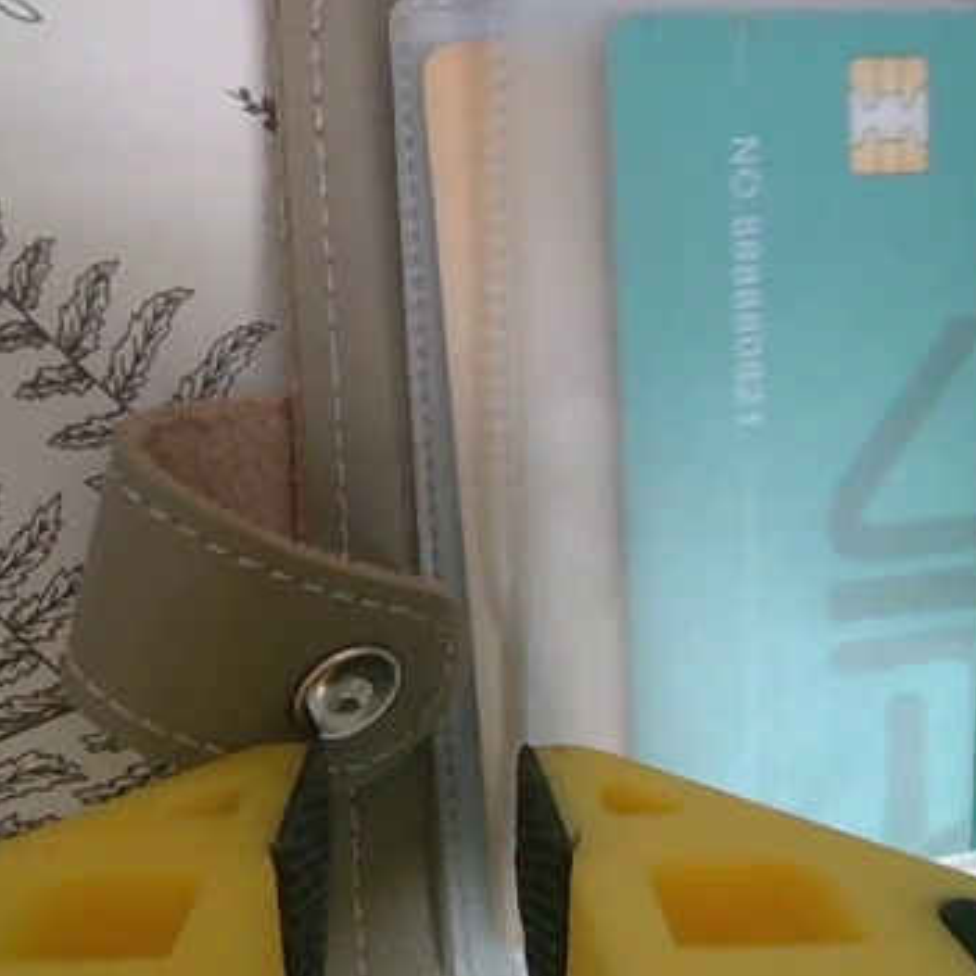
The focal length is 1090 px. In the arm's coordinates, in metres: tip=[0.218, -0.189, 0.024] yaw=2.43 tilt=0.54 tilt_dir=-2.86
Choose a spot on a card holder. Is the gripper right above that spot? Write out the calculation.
Card holder: at (343, 262)
Going straight down, the gripper lands at: (408, 778)
Gap right in the picture ≈ -0.004 m
Gap up in the picture ≈ 0.047 m
Picture right, in the arm's axes = (cos(yaw), sin(yaw)) = (cos(2.43), sin(2.43)) = (-0.757, 0.653)
Picture up, in the arm's axes = (-sin(yaw), cos(yaw)) = (-0.653, -0.757)
Move = gap right * picture right + gap up * picture up = -0.004 * (-0.757, 0.653) + 0.047 * (-0.653, -0.757) = (-0.028, -0.038) m
New position = tip + move = (0.218, -0.189) + (-0.028, -0.038) = (0.190, -0.227) m
Length of the move = sqrt((-0.028)^2 + (-0.038)^2) = 0.047 m
Lined up (within 0.02 m)? 0.047 >= 0.02, so no
